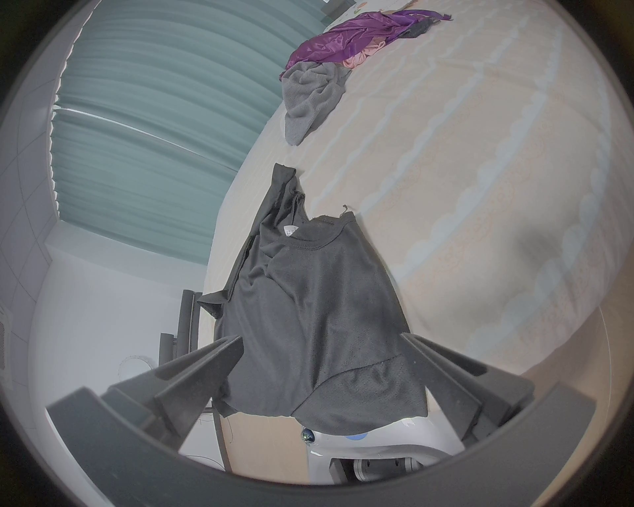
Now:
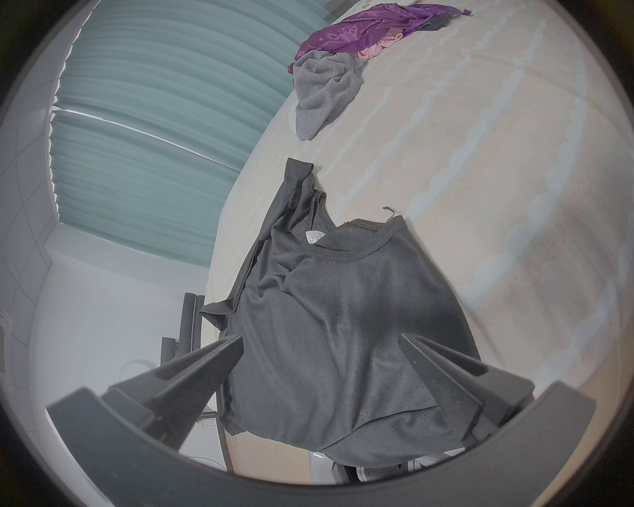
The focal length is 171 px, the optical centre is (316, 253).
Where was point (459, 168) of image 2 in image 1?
[403, 170]
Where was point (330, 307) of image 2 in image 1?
[299, 285]
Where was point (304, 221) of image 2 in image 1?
[287, 218]
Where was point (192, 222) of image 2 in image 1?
[190, 220]
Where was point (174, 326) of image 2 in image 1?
[173, 324]
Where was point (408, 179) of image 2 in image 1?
[363, 182]
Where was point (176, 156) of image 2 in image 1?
[175, 156]
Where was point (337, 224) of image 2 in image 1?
[309, 220]
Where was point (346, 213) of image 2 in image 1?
[317, 211]
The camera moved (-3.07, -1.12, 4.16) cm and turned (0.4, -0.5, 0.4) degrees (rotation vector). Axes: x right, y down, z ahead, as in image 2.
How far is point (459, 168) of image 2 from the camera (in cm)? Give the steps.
In image 1: (403, 170)
Lens distortion: too large to triangulate
Estimated depth ~ 10.4 cm
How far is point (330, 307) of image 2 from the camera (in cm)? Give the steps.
In image 1: (299, 285)
Lens distortion: small
Corrected for the turn = (299, 285) rotated by (-0.4, 0.5, -0.4) degrees = (301, 286)
Disparity in x = 301 - 330 = -29 px
Pixels from centre = 301 - 316 = -15 px
Depth = (focal length * move right - pixels from centre * move ahead) / disparity = (171 * (-3.07) - (-15) * 4.16) / (-29) = (-524.97 - (-62.4)) / (-29) = -462.57 / (-29) = 16.0 cm
